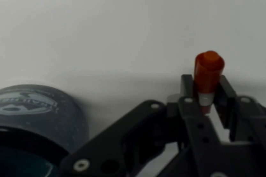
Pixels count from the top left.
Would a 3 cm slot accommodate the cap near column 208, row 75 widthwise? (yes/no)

Yes.

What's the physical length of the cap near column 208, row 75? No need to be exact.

I'd guess 3 cm.

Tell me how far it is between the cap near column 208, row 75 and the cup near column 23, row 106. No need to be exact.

About 11 cm, straight-line.

